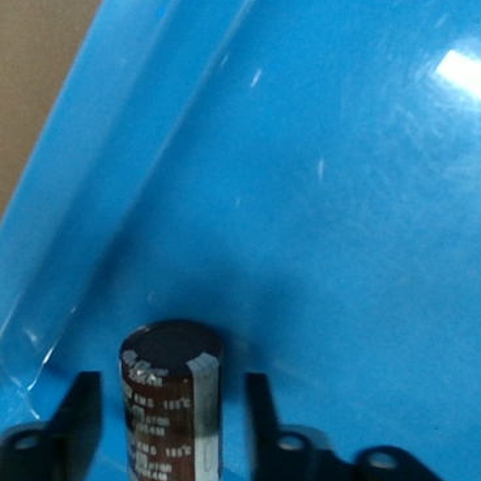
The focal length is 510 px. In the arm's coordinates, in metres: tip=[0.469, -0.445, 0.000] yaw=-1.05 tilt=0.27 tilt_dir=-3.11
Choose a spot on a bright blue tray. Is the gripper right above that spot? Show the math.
Bright blue tray: pixel (327, 143)
Spot straight below the gripper: (171, 418)
Offset right in the picture: about 0.044 m
Offset up in the picture: about 0.089 m
Picture right, in the arm's axes = (cos(yaw), sin(yaw)) = (cos(-1.05), sin(-1.05)) = (0.498, -0.867)
Picture up, in the arm's axes = (-sin(yaw), cos(yaw)) = (0.867, 0.498)
Move = offset right * picture right + offset up * picture up = 0.044 * (0.498, -0.867) + 0.089 * (0.867, 0.498) = (0.099, 0.006) m
Goal = tip + move = (0.469, -0.445) + (0.099, 0.006) = (0.568, -0.439) m
Distance to move = sqrt(0.099^2 + 0.006^2) = 0.099 m
Lined up (within 0.02 m)? 0.099 >= 0.02, so no
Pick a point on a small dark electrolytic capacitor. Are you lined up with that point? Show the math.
Small dark electrolytic capacitor: pixel (170, 358)
Spot straight below the gripper: (171, 418)
Offset right in the picture: about 0.005 m
Offset up in the picture: about 0.034 m
Picture right, in the arm's axes = (cos(yaw), sin(yaw)) = (cos(-1.05), sin(-1.05)) = (0.498, -0.867)
Picture up, in the arm's axes = (-sin(yaw), cos(yaw)) = (0.867, 0.498)
Move = offset right * picture right + offset up * picture up = 0.005 * (0.498, -0.867) + 0.034 * (0.867, 0.498) = (0.032, 0.013) m
Goal = tip + move = (0.469, -0.445) + (0.032, 0.013) = (0.501, -0.432) m
Distance to move = sqrt(0.032^2 + 0.013^2) = 0.035 m
Lined up (within 0.02 m)? 0.035 >= 0.02, so no
